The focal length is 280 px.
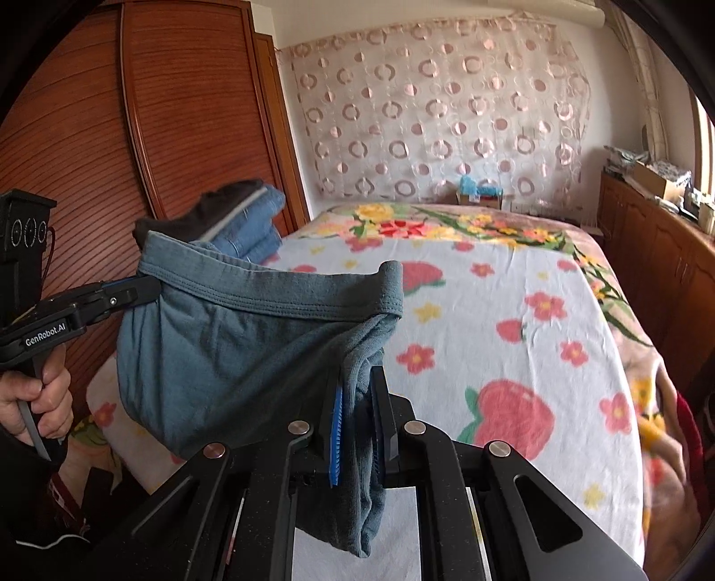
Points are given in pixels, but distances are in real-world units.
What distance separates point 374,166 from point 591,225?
5.858 ft

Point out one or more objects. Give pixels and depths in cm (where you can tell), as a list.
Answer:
- strawberry-print bedspread (514, 335): 25.3 cm
- wooden wardrobe (179, 134): 76.0 cm
- cloth (250, 349)

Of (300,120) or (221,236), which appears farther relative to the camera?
(300,120)

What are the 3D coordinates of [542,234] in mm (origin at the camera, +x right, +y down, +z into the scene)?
(910, -365, 1117)

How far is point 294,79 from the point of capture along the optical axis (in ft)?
5.588

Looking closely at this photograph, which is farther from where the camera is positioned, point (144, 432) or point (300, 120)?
point (300, 120)

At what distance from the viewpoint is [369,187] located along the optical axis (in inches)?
84.74

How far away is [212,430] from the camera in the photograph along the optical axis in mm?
152

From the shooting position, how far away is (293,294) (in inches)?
6.57

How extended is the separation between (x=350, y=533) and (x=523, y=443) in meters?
0.148

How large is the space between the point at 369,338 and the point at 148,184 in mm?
986

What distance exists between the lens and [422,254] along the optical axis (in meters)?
0.409

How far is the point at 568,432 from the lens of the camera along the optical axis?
0.525 feet

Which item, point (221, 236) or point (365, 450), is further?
point (221, 236)

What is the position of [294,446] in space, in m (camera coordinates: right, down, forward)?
(-0.017, 0.039, 0.074)

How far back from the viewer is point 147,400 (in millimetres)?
146

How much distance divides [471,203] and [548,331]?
1756mm

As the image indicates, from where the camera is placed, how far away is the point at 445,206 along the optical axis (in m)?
1.403
